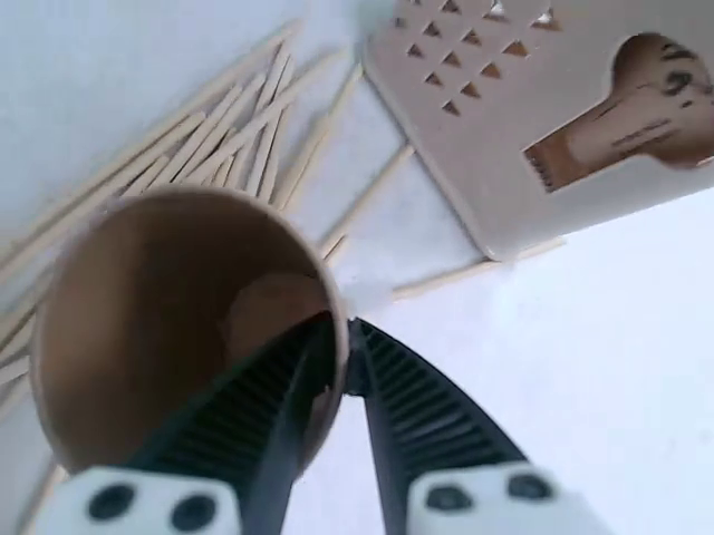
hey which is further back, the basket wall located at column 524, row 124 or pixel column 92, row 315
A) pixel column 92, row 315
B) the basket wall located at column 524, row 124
B
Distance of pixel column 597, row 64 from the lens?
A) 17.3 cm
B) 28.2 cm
A
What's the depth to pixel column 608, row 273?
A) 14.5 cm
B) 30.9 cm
B
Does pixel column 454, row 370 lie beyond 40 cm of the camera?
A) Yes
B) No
B
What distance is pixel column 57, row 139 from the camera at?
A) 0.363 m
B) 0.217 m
B
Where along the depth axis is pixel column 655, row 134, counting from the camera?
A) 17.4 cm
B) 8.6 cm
A
